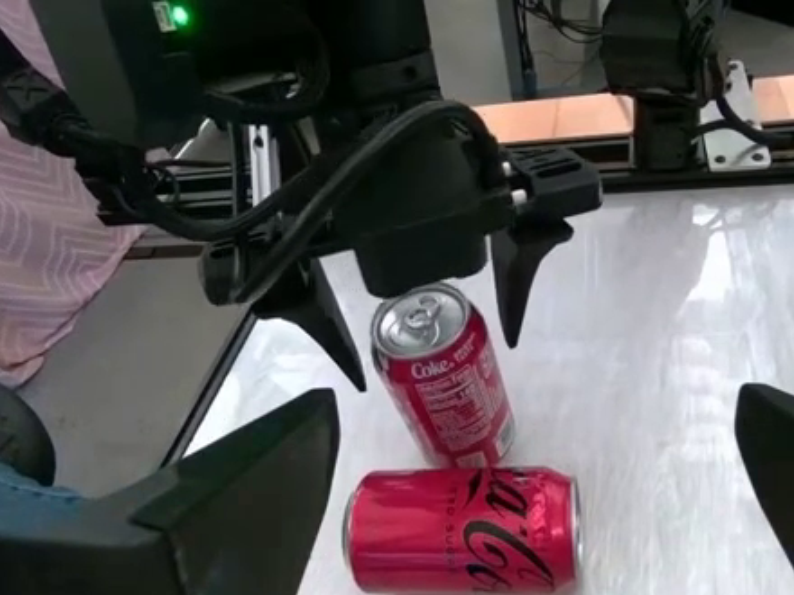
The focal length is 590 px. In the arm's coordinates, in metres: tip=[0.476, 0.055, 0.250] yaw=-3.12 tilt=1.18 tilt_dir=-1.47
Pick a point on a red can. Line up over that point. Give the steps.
Red can: at (453, 530)
Spot straight below the gripper: below the image
Gap right in the image ≈ -0.061 m
Gap up in the image ≈ 0.077 m
Image right, in the arm's axes = (cos(yaw), sin(yaw)) = (cos(-3.12), sin(-3.12)) = (-1.000, -0.022)
Image up, in the arm's axes = (-sin(yaw), cos(yaw)) = (0.022, -1.000)
Move = gap right · image right + gap up · image up = -0.061 · (-1.000, -0.022) + 0.077 · (0.022, -1.000) = (0.063, -0.076) m
Target = tip + move = (0.476, 0.055) + (0.063, -0.076) = (0.539, -0.021) m
Length of the move = √(0.063² + (-0.076)²) = 0.099 m
Lined up to begin with (within 0.02 m)? 0.099 ≥ 0.02, so no
